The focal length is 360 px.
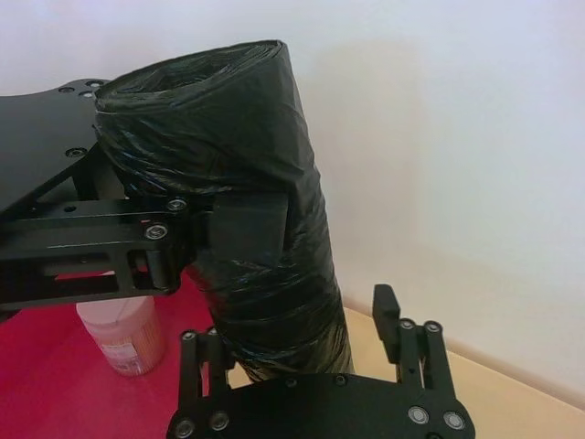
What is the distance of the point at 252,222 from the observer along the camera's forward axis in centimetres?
8.9

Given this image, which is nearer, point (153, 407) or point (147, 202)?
point (147, 202)

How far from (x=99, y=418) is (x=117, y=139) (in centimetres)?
27.8

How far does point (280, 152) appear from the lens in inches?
3.49

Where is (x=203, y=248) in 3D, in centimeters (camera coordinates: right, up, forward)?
(-2.3, -0.7, 9.4)

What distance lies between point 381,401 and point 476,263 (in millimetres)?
138

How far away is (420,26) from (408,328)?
12.9cm

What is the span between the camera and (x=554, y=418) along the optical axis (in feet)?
0.72

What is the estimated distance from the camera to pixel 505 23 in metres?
0.14

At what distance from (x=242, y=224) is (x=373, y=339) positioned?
0.21 metres

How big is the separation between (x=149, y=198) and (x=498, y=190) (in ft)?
0.55

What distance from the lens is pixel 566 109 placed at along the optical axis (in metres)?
0.15

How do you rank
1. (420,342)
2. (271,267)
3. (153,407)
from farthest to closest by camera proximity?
(153,407), (420,342), (271,267)

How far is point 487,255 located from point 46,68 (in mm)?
360

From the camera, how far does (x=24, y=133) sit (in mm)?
95

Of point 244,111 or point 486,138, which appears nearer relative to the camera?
point 244,111

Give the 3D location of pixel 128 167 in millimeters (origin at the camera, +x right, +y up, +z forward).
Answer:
(-39, 13, 86)

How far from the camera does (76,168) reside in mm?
89

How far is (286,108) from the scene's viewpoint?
87mm

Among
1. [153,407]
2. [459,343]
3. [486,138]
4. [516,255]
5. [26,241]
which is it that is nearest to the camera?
[26,241]

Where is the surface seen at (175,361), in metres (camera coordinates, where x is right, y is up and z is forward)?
(-0.099, -0.122, 0.309)

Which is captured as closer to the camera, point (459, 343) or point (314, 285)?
point (314, 285)

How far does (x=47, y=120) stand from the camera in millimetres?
101
